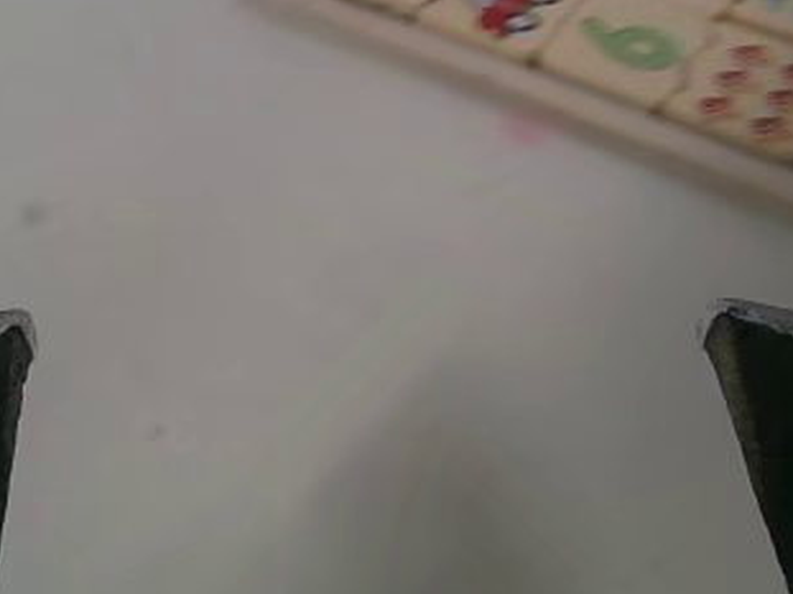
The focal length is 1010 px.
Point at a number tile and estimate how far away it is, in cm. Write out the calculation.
Location: (625, 44)
Edges: (567, 20), (683, 66)
Span in the image = √((683 - 567)² + (66 - 20)²) = 125 px
Real span ≈ 2.6 cm
Depth = focal length × real span / span in the image = 1010 × 2.6 / 125 = 21.0 cm
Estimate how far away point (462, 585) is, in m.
0.132
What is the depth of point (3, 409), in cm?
9.4
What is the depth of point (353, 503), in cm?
14.0
